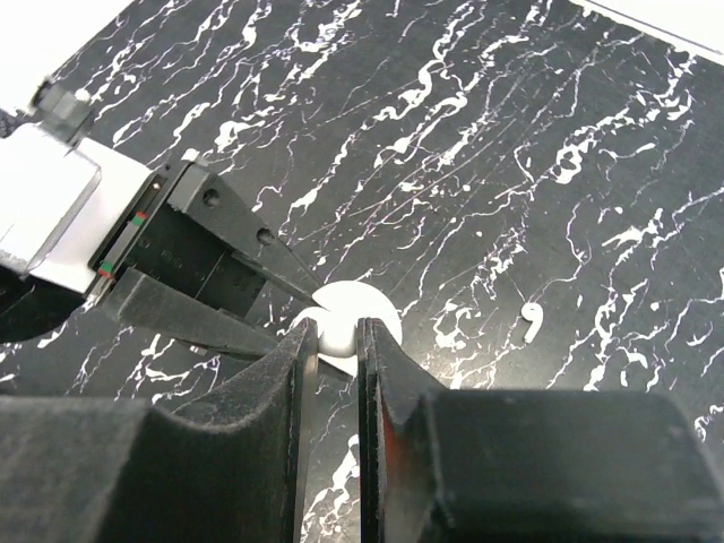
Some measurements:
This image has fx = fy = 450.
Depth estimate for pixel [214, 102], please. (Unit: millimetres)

The depth is 497 mm.

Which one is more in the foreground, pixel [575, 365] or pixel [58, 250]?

Should be pixel [58, 250].

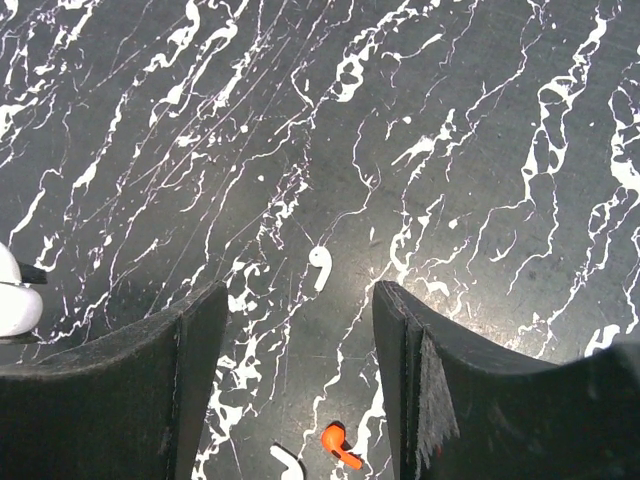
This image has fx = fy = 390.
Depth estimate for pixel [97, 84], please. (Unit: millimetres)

The depth is 377 mm.

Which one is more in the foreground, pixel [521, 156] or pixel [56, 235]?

Should be pixel [521, 156].

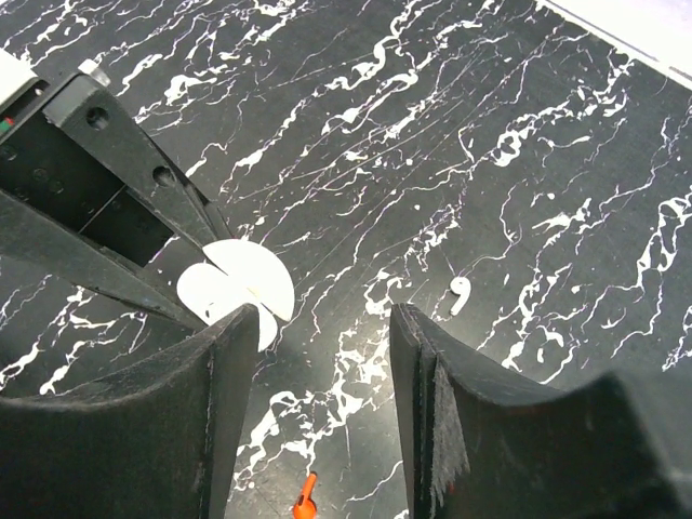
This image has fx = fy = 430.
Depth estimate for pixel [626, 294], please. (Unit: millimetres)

The depth is 363 mm.

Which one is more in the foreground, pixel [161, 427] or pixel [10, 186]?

Should be pixel [161, 427].

